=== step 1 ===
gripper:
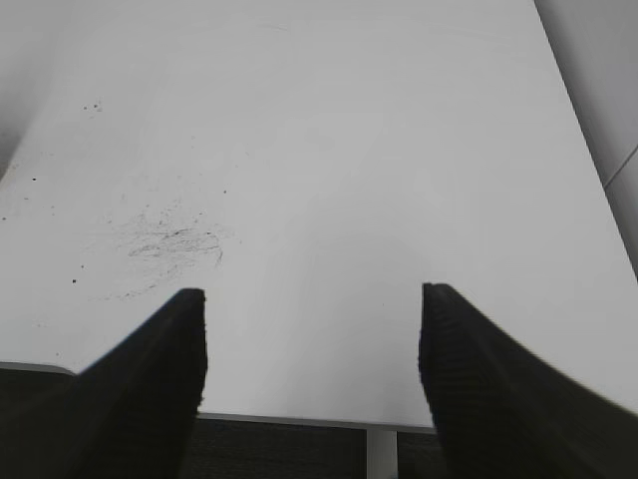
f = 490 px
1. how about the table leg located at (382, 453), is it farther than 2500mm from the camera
No
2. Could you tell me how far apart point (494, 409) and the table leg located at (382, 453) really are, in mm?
Approximately 1115mm
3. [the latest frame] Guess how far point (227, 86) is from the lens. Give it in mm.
Approximately 521mm
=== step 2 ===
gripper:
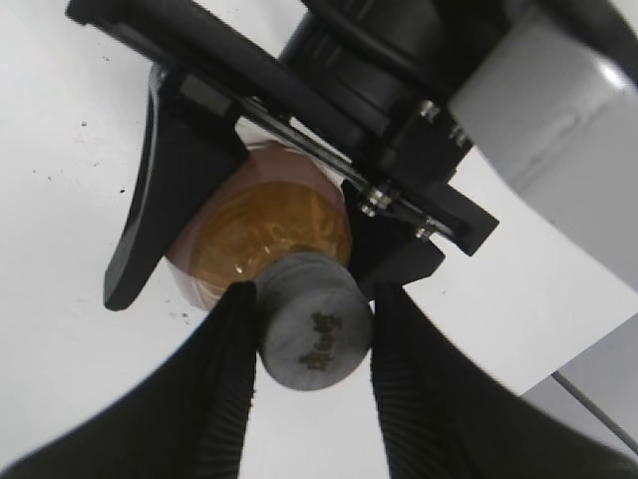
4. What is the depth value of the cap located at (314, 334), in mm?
Approximately 108mm
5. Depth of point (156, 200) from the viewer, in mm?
Approximately 126mm
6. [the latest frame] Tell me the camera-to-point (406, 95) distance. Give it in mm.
Approximately 118mm
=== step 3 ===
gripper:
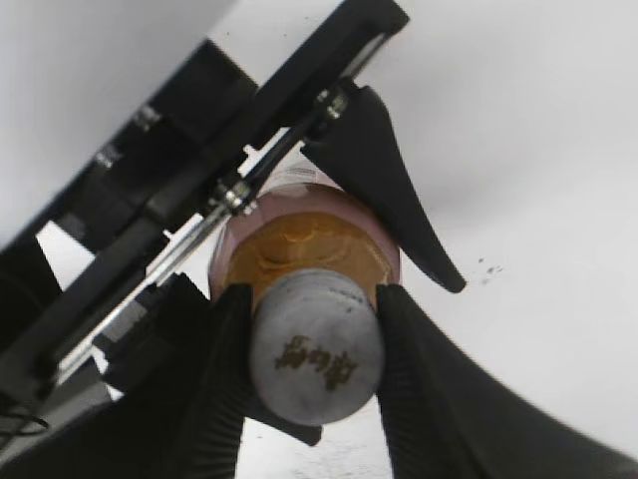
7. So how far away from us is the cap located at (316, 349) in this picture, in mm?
Approximately 95mm
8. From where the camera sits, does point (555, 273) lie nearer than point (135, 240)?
No
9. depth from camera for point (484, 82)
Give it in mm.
Approximately 303mm
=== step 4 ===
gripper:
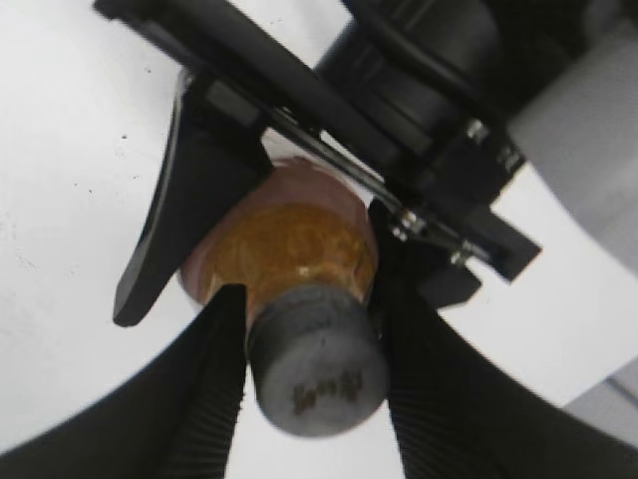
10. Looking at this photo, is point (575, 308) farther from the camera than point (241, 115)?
Yes
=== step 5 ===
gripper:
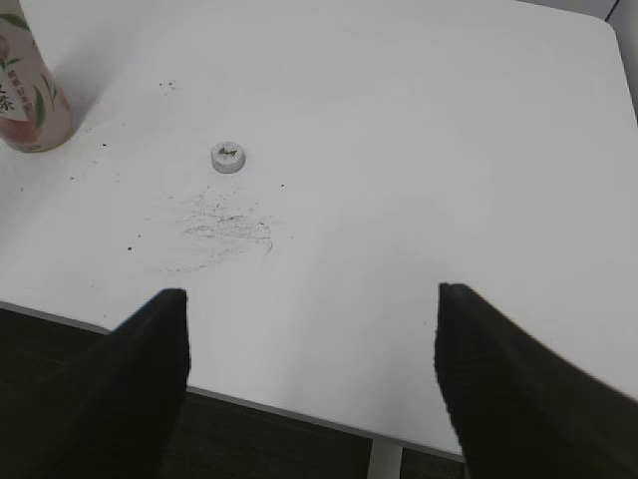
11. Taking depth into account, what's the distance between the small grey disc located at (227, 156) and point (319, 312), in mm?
Approximately 169mm
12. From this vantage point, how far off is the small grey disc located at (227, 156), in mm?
Approximately 446mm
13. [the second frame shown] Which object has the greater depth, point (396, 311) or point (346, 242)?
Point (346, 242)
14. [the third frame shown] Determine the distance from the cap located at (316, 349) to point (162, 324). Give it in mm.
Approximately 57mm
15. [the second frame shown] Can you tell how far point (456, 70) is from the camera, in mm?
Approximately 117mm
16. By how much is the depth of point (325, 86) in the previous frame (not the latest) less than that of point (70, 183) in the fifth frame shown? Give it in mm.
315mm
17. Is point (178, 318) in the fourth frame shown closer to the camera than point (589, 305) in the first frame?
Yes
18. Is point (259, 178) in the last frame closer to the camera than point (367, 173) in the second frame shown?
No
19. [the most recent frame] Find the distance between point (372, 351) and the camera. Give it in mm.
Approximately 363mm
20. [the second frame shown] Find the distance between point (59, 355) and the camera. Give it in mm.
Approximately 319mm
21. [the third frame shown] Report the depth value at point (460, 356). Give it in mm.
Approximately 86mm
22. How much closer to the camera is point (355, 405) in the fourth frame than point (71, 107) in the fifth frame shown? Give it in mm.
376mm
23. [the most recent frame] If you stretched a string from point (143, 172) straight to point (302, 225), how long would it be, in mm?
Approximately 152mm
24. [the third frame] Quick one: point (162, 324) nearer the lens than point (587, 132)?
Yes
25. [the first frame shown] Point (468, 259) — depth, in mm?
Approximately 411mm
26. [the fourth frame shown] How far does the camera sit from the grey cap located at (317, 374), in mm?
Approximately 97mm
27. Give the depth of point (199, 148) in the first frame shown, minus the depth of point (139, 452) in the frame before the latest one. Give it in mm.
409mm
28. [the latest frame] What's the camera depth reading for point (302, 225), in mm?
Approximately 422mm
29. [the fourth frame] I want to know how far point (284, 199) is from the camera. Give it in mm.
Approximately 138mm
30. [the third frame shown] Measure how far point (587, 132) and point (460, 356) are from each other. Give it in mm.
Approximately 278mm
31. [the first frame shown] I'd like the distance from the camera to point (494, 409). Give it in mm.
Approximately 77mm
